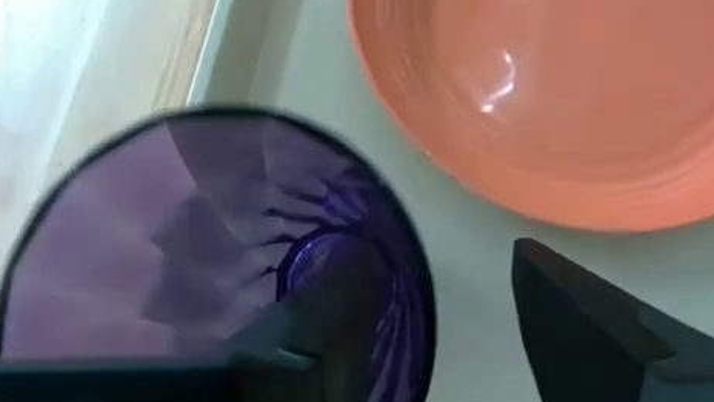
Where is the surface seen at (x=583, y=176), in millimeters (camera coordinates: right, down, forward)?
(116, -12, 243)

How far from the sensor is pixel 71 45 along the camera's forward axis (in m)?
0.304

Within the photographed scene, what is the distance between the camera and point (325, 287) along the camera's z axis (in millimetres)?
81

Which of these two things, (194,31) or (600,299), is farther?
(194,31)

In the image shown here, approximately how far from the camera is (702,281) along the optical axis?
0.232m

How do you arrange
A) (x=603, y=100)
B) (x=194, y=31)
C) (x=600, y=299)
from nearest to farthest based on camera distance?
(x=600, y=299) < (x=603, y=100) < (x=194, y=31)

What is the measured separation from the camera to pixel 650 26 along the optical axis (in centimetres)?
24.4

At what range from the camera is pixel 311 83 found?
0.277 meters

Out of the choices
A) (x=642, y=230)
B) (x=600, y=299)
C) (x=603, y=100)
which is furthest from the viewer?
(x=603, y=100)

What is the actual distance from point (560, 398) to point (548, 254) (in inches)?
1.00

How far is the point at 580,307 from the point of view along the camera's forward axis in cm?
7.1

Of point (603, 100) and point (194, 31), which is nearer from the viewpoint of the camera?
point (603, 100)

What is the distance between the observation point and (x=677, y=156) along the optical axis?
0.232 m

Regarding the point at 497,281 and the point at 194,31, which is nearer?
the point at 497,281

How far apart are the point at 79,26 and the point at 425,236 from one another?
0.777ft

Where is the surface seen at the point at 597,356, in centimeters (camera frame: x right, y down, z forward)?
(3.3, 2.2, 6.6)

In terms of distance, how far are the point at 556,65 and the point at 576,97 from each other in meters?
0.020

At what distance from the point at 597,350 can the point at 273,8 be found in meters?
0.270

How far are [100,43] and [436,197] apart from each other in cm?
21.4

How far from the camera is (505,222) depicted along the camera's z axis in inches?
9.94

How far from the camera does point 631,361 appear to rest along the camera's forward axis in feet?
0.191

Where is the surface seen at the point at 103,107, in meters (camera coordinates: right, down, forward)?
(-0.142, -0.054, 0.295)

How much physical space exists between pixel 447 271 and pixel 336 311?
0.188 m
